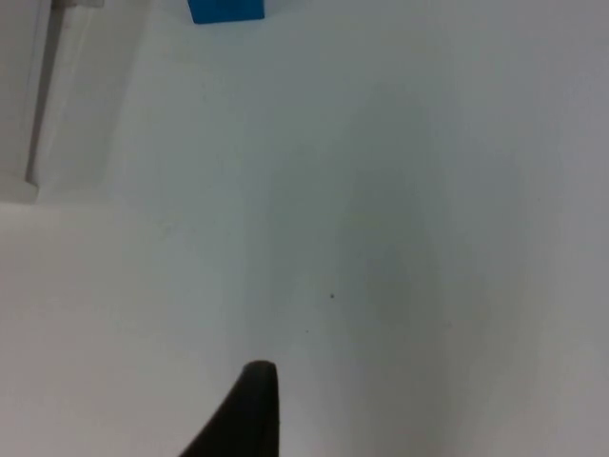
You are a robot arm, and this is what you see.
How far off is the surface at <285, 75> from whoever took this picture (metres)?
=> 0.400 m
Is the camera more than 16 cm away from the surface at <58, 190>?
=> yes
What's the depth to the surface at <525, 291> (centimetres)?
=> 35.6 cm
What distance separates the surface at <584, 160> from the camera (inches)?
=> 15.0 in
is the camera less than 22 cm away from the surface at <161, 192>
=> no
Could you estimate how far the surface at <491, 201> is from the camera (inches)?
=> 14.7 in
